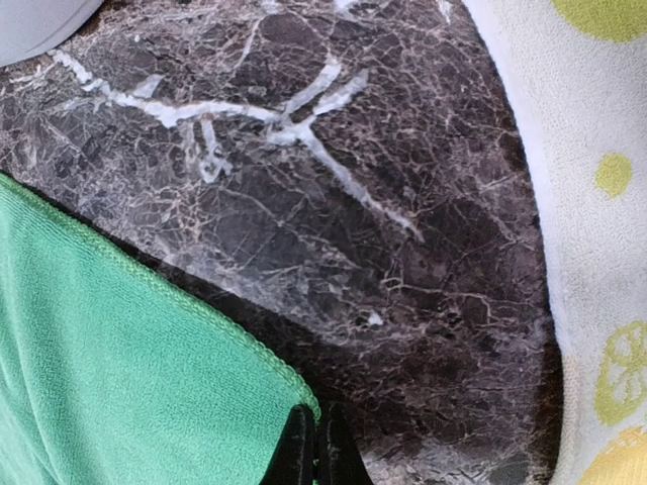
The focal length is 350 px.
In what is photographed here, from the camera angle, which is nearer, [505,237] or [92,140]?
[505,237]

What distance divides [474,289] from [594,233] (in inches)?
1.62

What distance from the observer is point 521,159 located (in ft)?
0.274

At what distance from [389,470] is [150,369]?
0.091 metres

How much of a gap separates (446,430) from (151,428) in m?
0.107

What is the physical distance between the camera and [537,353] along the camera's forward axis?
86 millimetres

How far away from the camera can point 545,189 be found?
0.080m

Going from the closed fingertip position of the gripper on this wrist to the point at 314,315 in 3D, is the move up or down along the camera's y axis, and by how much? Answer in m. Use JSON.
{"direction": "up", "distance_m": 0.031}

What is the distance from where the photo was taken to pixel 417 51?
0.284 feet

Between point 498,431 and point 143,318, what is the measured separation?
0.125 meters

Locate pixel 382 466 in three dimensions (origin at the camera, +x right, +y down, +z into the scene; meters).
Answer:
(0.023, 0.076, 0.099)

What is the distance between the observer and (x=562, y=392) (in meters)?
0.085

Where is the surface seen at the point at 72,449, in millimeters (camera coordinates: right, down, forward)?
(-118, 100, 119)

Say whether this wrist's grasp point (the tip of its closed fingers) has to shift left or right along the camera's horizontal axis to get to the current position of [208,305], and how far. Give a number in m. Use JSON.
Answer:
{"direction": "left", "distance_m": 0.034}

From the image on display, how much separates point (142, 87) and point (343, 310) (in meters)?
0.103

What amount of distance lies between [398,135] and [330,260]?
0.040m

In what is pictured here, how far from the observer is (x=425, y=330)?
93 millimetres

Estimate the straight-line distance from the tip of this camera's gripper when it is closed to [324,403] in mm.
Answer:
8

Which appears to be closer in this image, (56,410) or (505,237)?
(505,237)

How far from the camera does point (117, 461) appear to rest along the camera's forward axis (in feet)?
0.386

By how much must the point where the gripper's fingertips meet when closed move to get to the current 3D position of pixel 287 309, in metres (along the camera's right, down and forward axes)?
(-0.008, -0.032, 0.007)

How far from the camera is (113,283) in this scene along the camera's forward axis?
109mm

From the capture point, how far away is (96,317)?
112mm

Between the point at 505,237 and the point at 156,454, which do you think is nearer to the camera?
the point at 505,237

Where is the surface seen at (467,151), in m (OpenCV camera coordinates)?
(0.042, -0.025, 0.087)
